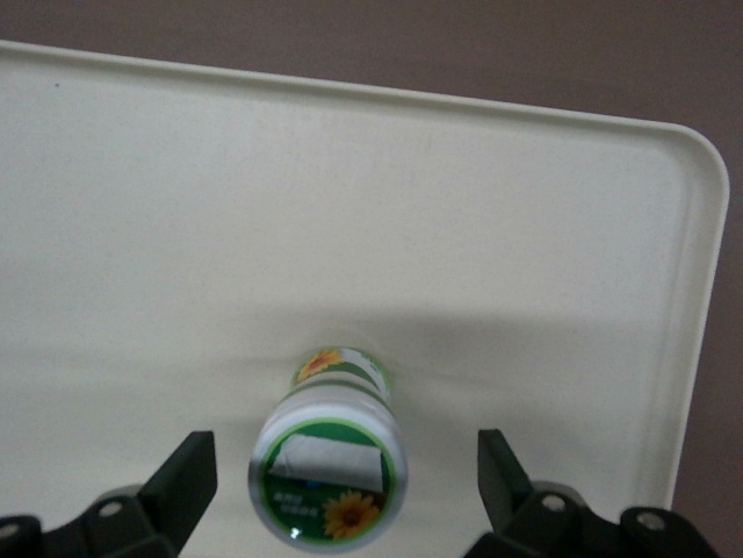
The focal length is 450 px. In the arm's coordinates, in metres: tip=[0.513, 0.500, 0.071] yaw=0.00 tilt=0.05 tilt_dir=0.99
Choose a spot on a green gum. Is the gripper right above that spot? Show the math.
Green gum: at (333, 463)
Where the gripper would land: (348, 433)
Gap right in the image ≈ -0.004 m
Gap up in the image ≈ -0.006 m
Image right, in the arm's axes = (cos(yaw), sin(yaw)) = (cos(0.00), sin(0.00)) = (1.000, 0.000)
Image up, in the arm's axes = (-sin(yaw), cos(yaw)) = (0.000, 1.000)
Move = gap right × image right + gap up × image up = -0.004 × (1.000, 0.000) + (-0.006) × (0.000, 1.000) = (-0.004, -0.006) m
Goal = tip + move = (0.513, 0.500) + (-0.004, -0.006) = (0.509, 0.494) m
Distance to move = √((-0.004)² + (-0.006)²) = 0.007 m
Lined up (within 0.02 m)? 0.007 < 0.02, so yes
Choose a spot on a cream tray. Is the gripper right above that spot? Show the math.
Cream tray: at (350, 176)
Where the gripper would land: (348, 433)
Gap right in the image ≈ 0.000 m
Gap up in the image ≈ 0.099 m
Image right, in the arm's axes = (cos(yaw), sin(yaw)) = (cos(0.00), sin(0.00)) = (1.000, 0.000)
Image up, in the arm's axes = (-sin(yaw), cos(yaw)) = (0.000, 1.000)
Move = gap right × image right + gap up × image up = 0.000 × (1.000, 0.000) + 0.099 × (0.000, 1.000) = (0.000, 0.099) m
Goal = tip + move = (0.513, 0.500) + (0.000, 0.099) = (0.513, 0.599) m
Distance to move = √(0.000² + 0.099²) = 0.099 m
Lined up (within 0.02 m)? 0.099 ≥ 0.02, so no
